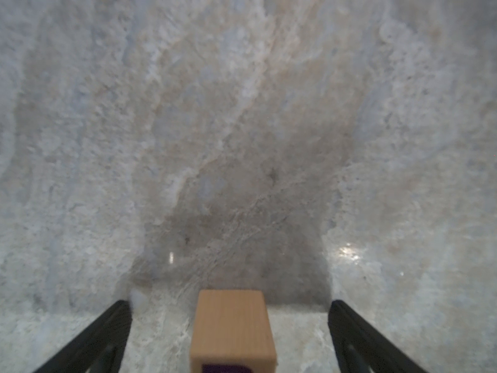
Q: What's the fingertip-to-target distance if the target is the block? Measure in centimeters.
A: ~2.1 cm.
